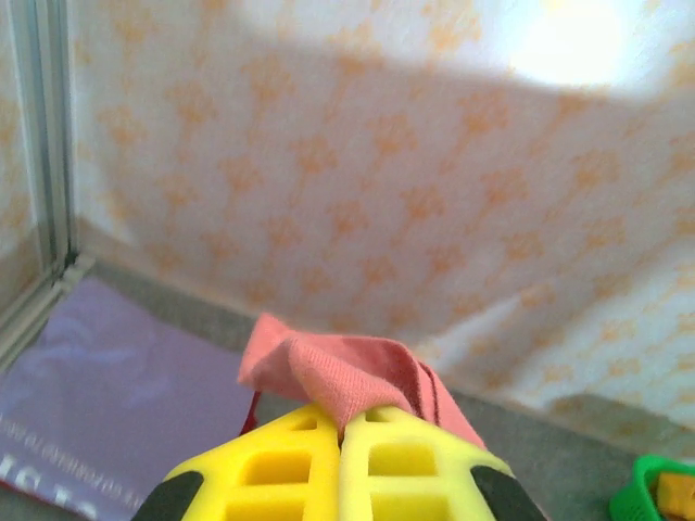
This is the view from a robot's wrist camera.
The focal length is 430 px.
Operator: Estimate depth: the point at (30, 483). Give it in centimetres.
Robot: 37.4 centimetres.
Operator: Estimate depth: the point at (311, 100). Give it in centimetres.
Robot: 44.8 centimetres.
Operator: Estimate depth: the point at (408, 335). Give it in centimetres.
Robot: 67.3 centimetres.
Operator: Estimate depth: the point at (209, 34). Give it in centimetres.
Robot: 41.6 centimetres.
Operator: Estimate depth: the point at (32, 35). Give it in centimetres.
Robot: 40.8 centimetres.
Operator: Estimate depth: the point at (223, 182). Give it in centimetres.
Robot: 52.8 centimetres.
